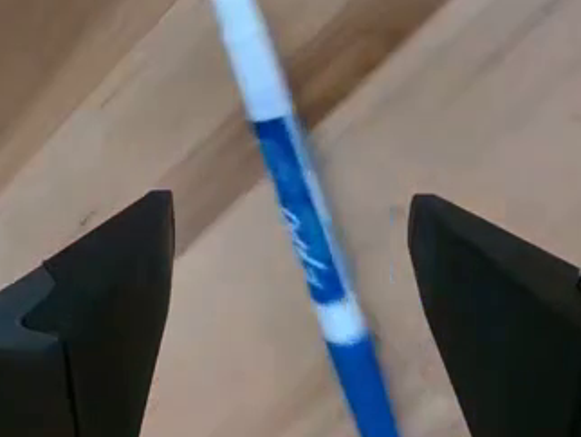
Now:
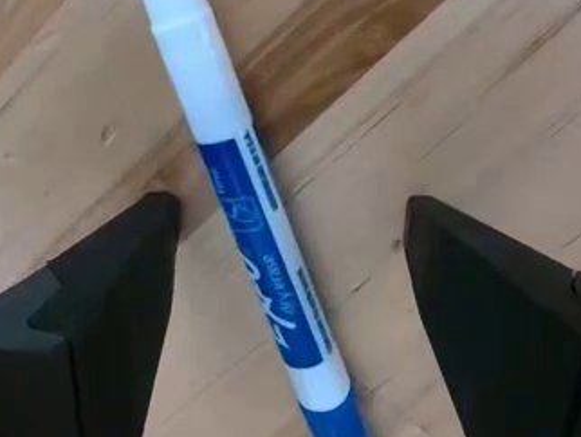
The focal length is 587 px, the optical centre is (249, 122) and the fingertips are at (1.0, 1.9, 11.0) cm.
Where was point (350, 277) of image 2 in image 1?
[364, 228]
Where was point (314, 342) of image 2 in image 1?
[340, 283]
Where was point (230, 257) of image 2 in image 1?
[275, 208]
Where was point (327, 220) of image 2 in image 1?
[350, 182]
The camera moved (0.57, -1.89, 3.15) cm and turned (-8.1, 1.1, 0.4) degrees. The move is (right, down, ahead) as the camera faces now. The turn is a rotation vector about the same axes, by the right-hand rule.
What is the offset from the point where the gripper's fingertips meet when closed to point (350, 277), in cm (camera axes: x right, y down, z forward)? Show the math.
Match in image 1: (364, 228)
Lens distortion: small
Corrected for the turn = (364, 228) rotated by (8.1, -1.1, -0.4) degrees = (351, 143)
Parallax in y = 143 − 277 = -134 px
Pixels from centre = 143 − 122 = 21 px
Depth = (focal length × move down − pixels from centre × move ahead) ÷ parallax = (587 × (-1.89) − 21 × 3.15) ÷ (-134) = (-1109.43 − 66.15) ÷ (-134) = -1175.58 ÷ (-134) = 8.8 cm
Right of the camera = (x − centre x) × depth ÷ focal length = (350 − 249) × 8.8 ÷ 587 = 1.5 cm
Down from the camera = (y − centre y) × depth ÷ focal length = (277 − 122) × 8.8 ÷ 587 = 2.3 cm
From the fingertips = (right, down, depth) − fingertips = (1.5, 2.3, 8.8) − (1.0, 1.9, 11.0) = (0.5, 0.4, -2.2) cm
Between the fingers? yes
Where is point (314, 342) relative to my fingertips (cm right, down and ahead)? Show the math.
Match in image 1: (340, 283)
Lens distortion: small
Corrected for the turn = (340, 283) rotated by (8.1, -1.1, -0.4) degrees = (327, 196)
Parallax in y = 196 − 342 = -146 px
Pixels from centre = 196 − 122 = 74 px
Depth = (focal length × move down − pixels from centre × move ahead) ÷ parallax = (587 × (-1.89) − 74 × 3.15) ÷ (-146) = (-1109.43 − 233.1) ÷ (-146) = -1342.53 ÷ (-146) = 9.2 cm
Right of the camera = (x − centre x) × depth ÷ focal length = (314 − 249) × 9.2 ÷ 587 = 1.0 cm
Down from the camera = (y − centre y) × depth ÷ focal length = (342 − 122) × 9.2 ÷ 587 = 3.4 cm
From the fingertips = (right, down, depth) − fingertips = (1.0, 3.4, 9.2) − (1.0, 1.9, 11.0) = (0.0, 1.5, -1.8) cm
Between the fingers? yes
